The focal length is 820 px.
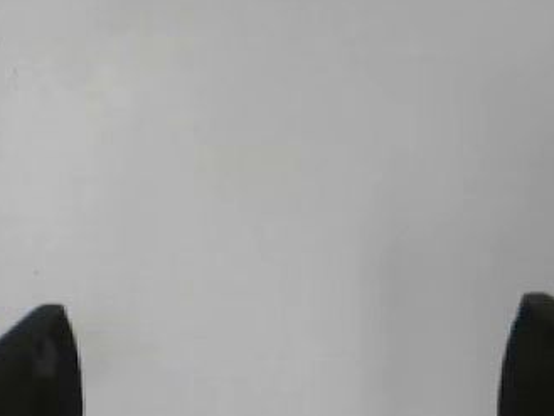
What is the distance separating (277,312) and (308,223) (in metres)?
0.044

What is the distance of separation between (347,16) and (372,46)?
0.018 metres

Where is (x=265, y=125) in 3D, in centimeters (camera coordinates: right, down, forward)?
(-0.5, -3.7, 37.3)

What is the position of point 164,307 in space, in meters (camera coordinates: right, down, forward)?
(-0.051, 0.045, 0.379)

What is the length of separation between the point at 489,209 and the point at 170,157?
0.147 meters

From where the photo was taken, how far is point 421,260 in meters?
0.379

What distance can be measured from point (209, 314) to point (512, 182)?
0.151m

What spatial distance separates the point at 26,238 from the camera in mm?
376

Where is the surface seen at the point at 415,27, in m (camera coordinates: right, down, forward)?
(0.062, -0.081, 0.370)

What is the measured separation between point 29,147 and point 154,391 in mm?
124

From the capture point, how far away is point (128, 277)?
0.378 meters

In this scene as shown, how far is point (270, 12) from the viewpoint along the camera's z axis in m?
0.369

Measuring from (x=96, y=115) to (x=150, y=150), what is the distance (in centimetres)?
2.8

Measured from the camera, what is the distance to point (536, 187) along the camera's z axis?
1.235 feet

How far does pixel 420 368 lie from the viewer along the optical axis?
1.254 ft

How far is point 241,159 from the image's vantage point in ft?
1.227

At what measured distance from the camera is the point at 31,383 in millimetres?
98

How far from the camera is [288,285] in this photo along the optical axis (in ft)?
1.243
